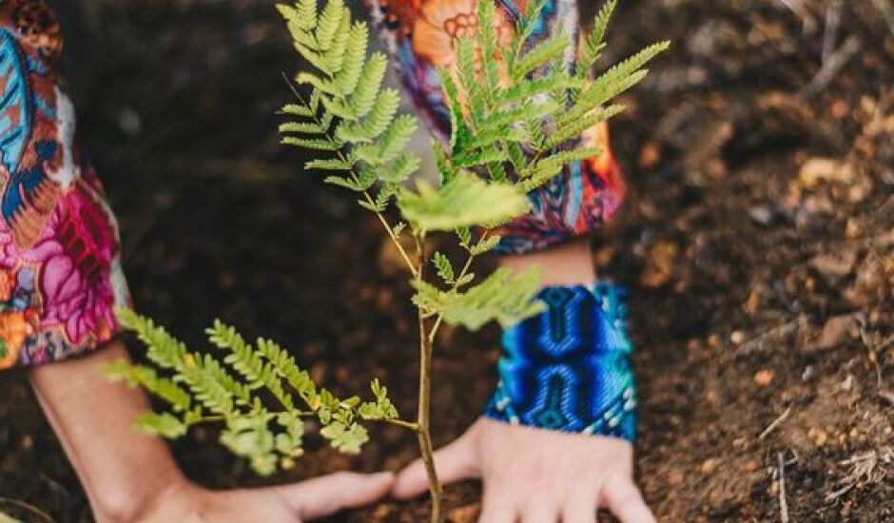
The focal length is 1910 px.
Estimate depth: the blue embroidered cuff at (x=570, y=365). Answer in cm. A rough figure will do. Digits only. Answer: 91
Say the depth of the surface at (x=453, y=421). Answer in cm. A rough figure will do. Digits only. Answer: 100
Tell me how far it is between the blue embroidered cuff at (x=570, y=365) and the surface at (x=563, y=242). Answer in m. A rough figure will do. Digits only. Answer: 0.06
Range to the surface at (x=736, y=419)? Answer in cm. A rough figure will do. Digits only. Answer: 92
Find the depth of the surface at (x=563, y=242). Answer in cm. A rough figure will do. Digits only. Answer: 92
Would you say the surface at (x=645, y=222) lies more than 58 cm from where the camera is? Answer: yes
